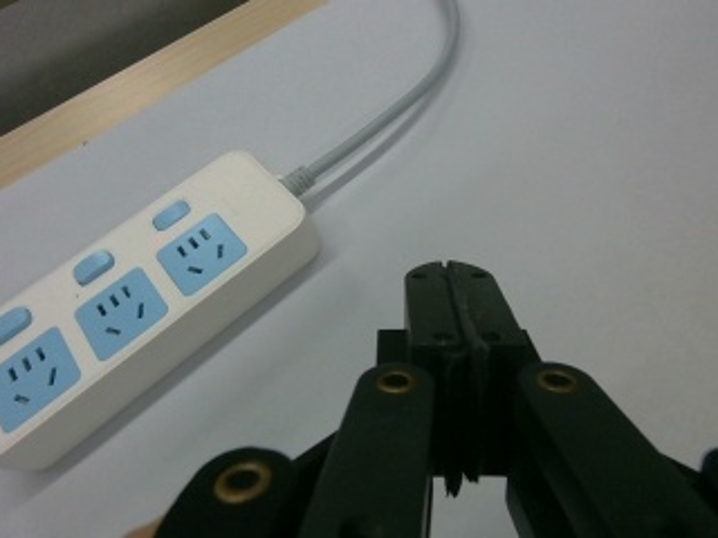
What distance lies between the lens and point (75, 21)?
208.5 centimetres

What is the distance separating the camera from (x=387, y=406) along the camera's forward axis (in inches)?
2.63

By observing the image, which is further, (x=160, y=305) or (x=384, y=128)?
(x=384, y=128)

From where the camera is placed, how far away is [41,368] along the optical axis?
8.50 inches

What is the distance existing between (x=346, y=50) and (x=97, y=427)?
0.273 metres

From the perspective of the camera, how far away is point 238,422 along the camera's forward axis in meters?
0.215

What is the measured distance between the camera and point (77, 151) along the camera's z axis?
34.4 centimetres

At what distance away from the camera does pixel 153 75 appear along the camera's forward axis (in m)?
0.418

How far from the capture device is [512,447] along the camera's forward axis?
76mm

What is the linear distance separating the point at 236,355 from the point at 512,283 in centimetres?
13.3

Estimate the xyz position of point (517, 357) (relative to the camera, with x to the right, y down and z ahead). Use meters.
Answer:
(0.027, 0.015, 0.079)

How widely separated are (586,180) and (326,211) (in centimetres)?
13.9

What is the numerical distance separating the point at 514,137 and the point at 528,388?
0.230 meters

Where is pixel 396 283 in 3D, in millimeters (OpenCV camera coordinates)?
(18, 7, 235)

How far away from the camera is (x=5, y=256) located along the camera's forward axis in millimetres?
303

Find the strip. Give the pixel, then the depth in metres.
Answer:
[122,308], 0.224 metres

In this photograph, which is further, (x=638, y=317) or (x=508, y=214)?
(x=508, y=214)

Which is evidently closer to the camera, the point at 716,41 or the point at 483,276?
the point at 483,276
